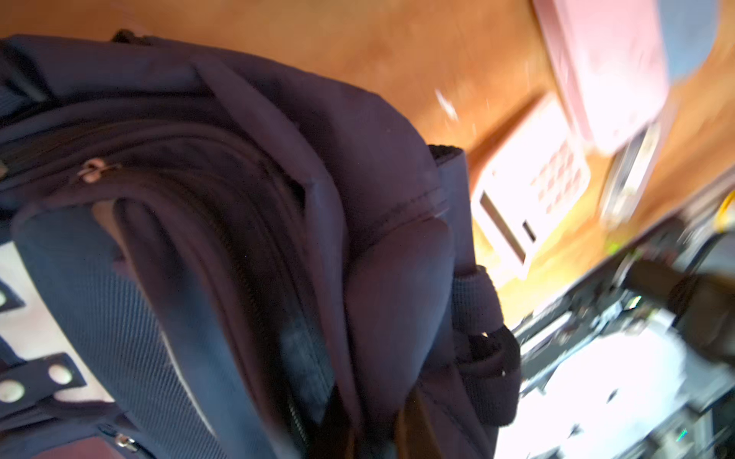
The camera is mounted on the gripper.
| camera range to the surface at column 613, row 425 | 51 cm |
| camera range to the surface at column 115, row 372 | 11 cm |
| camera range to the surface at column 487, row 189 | 25 cm |
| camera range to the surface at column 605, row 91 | 25 cm |
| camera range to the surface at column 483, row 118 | 26 cm |
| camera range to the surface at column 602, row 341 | 42 cm |
